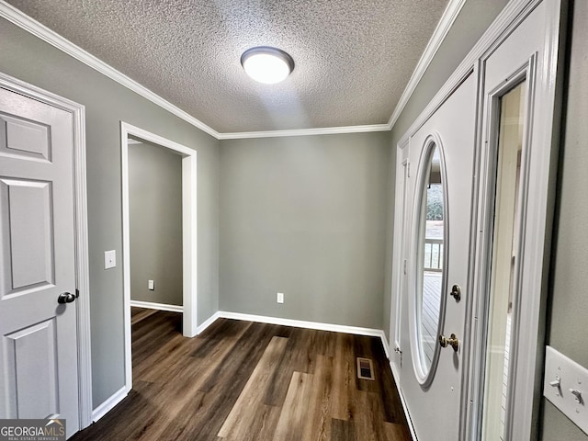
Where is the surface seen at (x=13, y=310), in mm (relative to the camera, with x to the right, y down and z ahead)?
(-1448, 467, 1217)

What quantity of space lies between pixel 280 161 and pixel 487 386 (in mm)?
2579

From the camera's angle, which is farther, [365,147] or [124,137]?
[365,147]

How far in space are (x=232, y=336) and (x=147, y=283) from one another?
162 cm

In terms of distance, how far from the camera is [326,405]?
177 centimetres

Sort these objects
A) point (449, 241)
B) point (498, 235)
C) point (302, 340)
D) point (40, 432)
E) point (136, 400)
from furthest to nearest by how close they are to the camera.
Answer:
point (302, 340), point (136, 400), point (40, 432), point (449, 241), point (498, 235)

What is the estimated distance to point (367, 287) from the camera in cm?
277

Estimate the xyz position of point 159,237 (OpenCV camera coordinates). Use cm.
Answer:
(-187, 24, 329)

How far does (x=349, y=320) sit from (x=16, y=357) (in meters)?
2.69

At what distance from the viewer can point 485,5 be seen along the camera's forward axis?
84 cm

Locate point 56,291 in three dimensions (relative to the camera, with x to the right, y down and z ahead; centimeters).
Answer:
(-140, 42, 139)

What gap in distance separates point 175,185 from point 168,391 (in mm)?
2320

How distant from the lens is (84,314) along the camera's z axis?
152 cm

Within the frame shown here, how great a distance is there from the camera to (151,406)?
1.74 metres

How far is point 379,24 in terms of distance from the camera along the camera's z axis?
1.20 m

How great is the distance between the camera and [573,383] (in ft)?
1.64

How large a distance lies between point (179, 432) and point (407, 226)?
2155mm

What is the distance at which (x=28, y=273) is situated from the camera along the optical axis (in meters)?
1.27

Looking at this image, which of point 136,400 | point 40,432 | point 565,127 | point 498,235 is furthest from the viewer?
point 136,400

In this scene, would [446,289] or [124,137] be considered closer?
[446,289]

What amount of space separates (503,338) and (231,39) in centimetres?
185

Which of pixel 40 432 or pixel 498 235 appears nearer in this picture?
pixel 498 235

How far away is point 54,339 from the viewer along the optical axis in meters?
1.39
